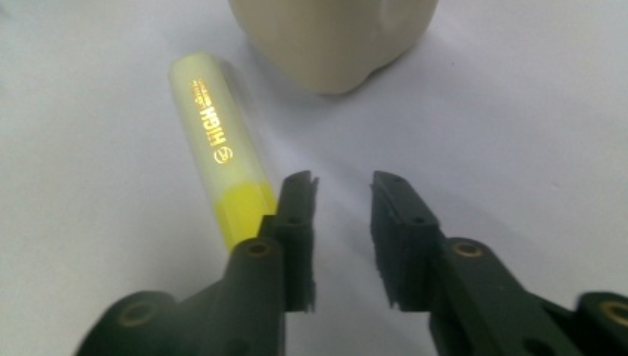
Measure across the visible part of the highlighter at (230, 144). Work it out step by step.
True size ≈ 2.5 cm
Edges: (195, 158), (249, 137)
Size in pixels = sqrt((249 - 195)^2 + (158 - 137)^2) = 58 px
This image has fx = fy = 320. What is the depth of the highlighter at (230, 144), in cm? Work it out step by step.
Distance from the camera = focal length * true size / size in pixels = 320 * 2.5 / 58 = 13.8 cm
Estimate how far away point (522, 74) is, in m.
0.15
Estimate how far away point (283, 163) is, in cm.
14.5
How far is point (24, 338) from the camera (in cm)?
12.5
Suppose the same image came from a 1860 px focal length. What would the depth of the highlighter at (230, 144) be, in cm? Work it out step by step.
Distance from the camera = focal length * true size / size in pixels = 1860 * 2.5 / 58 = 80.2 cm
